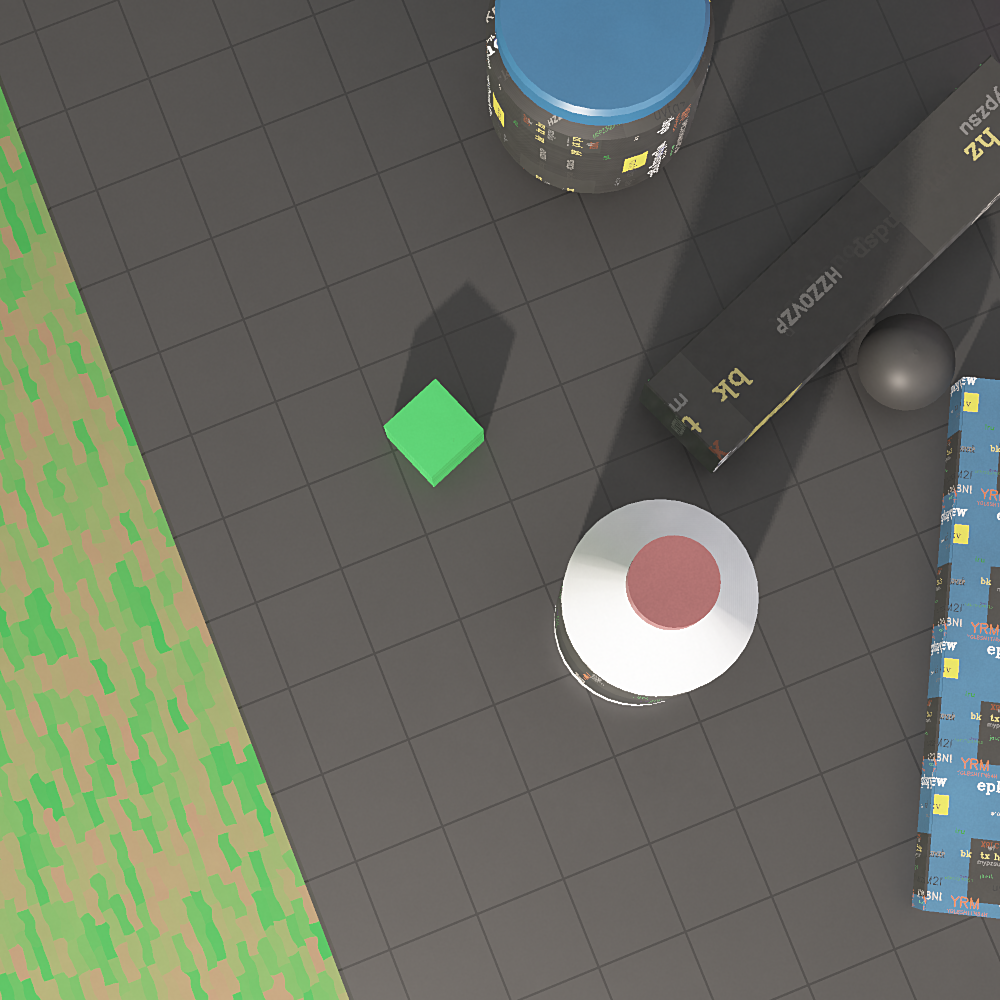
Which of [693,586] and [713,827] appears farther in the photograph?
[713,827]

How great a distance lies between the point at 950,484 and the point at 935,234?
0.336ft

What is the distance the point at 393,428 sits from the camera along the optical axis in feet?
2.679

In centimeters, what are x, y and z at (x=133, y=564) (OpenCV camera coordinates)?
(-31.4, 5.5, 172.2)

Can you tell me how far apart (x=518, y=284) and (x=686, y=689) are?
227 millimetres

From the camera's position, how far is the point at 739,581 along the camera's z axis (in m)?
0.692

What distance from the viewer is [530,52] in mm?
764

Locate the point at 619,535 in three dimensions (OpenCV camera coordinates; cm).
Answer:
(4.1, 1.2, 69.2)

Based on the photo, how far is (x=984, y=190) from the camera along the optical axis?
81.9 centimetres

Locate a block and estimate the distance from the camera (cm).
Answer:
(434, 432), 81.6 cm

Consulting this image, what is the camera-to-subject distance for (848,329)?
0.812 metres

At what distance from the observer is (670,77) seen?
2.502 ft

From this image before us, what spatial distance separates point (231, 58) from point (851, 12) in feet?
0.880

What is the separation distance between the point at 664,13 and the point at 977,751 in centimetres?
31.6

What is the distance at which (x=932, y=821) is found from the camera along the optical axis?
801 millimetres

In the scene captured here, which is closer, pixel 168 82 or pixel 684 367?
pixel 684 367

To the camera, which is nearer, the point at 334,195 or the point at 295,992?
the point at 334,195

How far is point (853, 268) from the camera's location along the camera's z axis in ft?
2.673
